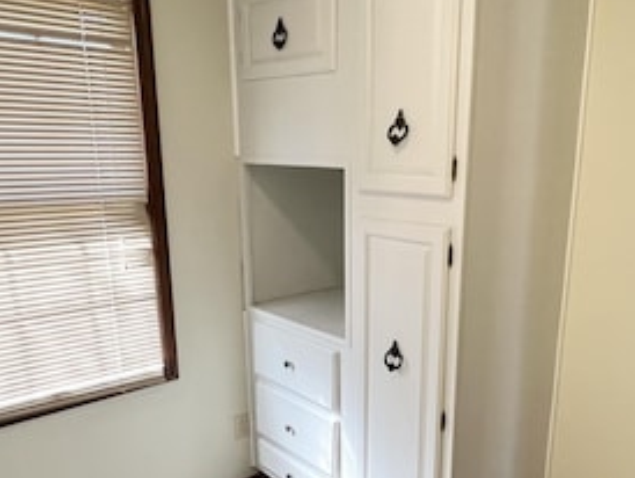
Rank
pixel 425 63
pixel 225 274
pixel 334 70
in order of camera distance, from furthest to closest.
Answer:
pixel 225 274 > pixel 334 70 > pixel 425 63

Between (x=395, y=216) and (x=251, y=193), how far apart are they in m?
0.86

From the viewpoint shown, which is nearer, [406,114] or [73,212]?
[406,114]

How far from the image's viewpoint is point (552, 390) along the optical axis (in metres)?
2.02

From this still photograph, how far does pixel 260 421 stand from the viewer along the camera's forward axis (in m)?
2.55

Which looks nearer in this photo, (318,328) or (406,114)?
(406,114)

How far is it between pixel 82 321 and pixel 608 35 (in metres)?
1.97

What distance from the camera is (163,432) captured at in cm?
234

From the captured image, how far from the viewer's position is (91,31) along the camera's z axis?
2.10 m

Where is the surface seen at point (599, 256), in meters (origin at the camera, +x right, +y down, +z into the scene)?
(0.94, 0.07, 1.89)

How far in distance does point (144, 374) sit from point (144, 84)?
41.3 inches

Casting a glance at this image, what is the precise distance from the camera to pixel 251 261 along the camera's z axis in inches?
97.9

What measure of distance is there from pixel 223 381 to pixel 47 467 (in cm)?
72

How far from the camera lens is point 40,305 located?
2.06 metres

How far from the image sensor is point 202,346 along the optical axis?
243 centimetres

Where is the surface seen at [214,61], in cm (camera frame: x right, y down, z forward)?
(-37, -64, 236)

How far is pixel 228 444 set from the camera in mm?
2530

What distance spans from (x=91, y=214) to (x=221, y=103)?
642 millimetres

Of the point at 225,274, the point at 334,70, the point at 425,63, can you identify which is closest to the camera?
the point at 425,63

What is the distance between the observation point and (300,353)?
2251 millimetres

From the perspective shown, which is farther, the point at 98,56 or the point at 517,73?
the point at 98,56

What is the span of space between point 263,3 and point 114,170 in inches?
30.8

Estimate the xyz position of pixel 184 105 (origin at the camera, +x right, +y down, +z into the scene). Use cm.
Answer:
(-47, -47, 230)
